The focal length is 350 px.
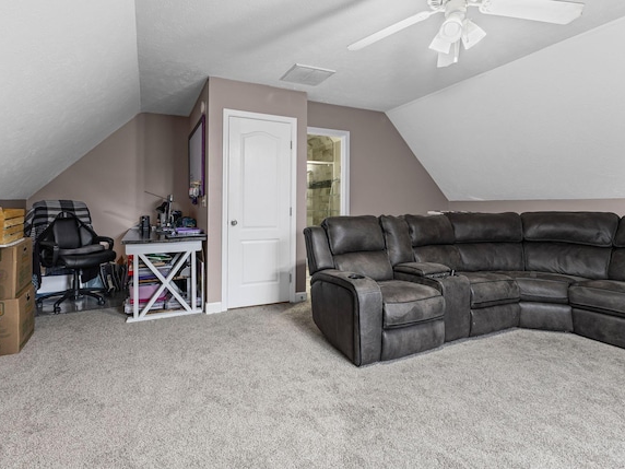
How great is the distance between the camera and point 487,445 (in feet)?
5.30

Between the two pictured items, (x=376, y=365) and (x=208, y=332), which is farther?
(x=208, y=332)

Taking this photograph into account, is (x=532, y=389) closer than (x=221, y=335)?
Yes

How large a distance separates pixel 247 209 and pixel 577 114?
3.47m

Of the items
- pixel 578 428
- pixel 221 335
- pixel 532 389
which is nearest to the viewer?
pixel 578 428

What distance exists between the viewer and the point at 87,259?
3.74m

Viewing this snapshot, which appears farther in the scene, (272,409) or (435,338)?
(435,338)

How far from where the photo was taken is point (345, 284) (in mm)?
2544

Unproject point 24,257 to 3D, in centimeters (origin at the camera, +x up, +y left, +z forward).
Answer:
(-18, 231, 287)

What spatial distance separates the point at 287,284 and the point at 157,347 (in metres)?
1.63

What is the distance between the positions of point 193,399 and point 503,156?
14.1ft

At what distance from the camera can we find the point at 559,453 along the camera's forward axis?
1.56 metres

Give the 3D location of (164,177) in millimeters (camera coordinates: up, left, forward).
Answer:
(823, 2140, 5118)

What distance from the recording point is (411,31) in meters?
2.76

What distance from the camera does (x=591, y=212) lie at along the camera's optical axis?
350 cm

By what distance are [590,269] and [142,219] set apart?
4.98 metres

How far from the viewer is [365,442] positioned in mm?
1650

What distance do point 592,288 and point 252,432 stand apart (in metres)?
2.98

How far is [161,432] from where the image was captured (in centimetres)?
173

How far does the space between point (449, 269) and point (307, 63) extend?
91.9 inches

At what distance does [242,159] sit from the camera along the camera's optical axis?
12.6ft

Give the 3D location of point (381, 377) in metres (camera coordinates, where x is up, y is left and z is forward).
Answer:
(-0.94, -0.45, 2.29)

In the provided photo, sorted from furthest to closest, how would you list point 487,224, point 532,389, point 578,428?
point 487,224 → point 532,389 → point 578,428
